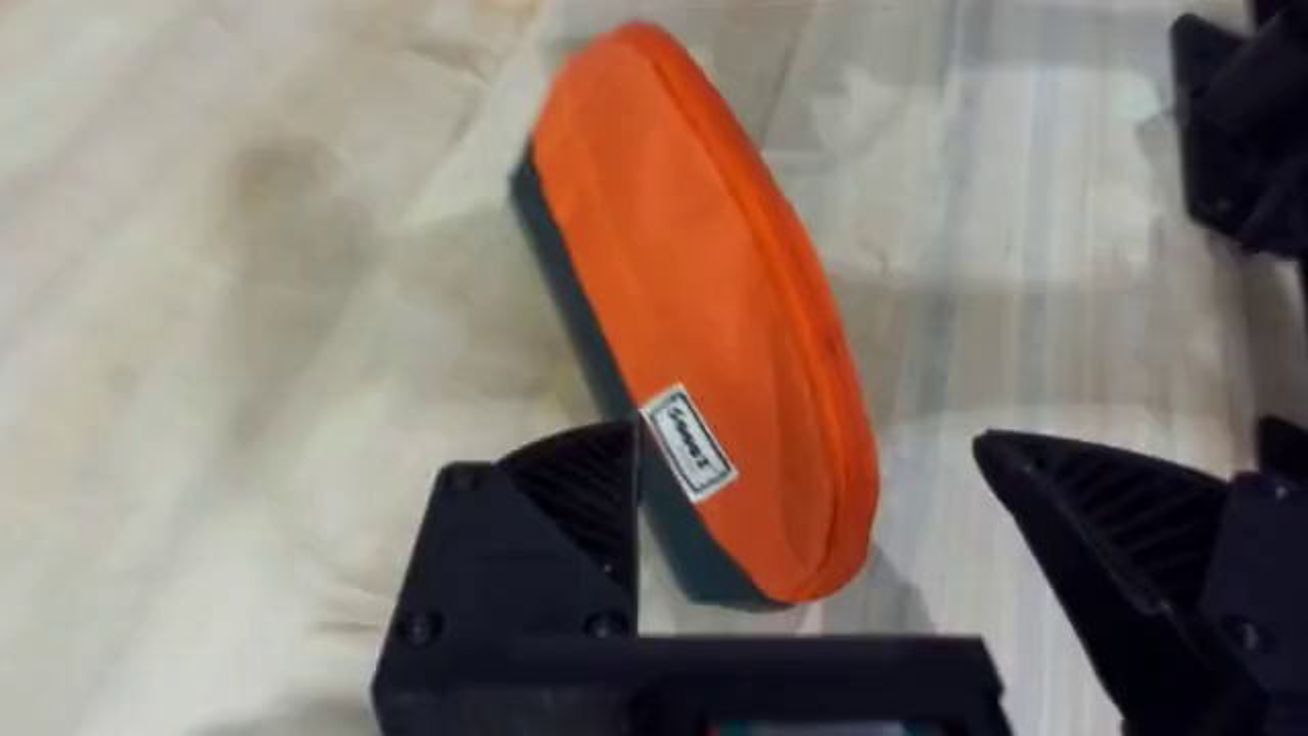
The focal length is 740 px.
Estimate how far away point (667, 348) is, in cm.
24.6
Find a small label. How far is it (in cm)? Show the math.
Location: (691, 450)
Opposite edges: (658, 397), (717, 491)
Apparent size = sqrt((717 - 658)^2 + (491 - 397)^2) = 111 px
Physical size: about 3.6 cm
Depth = focal length * physical size / apparent size = 740 * 3.6 / 111 = 24.0 cm
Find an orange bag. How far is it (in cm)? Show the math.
Location: (675, 248)
Opposite edges: (588, 48), (821, 596)
Apparent size = sqrt((821 - 588)^2 + (596 - 48)^2) = 595 px
Physical size: about 20.8 cm
Depth = focal length * physical size / apparent size = 740 * 20.8 / 595 = 25.9 cm
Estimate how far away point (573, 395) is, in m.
0.30
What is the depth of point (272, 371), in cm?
28.3
